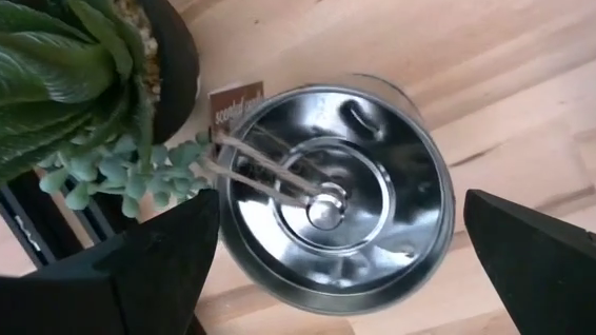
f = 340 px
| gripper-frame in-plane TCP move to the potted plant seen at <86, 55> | Left: 75 mm, up: 47 mm |
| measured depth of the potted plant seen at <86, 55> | 96 mm |
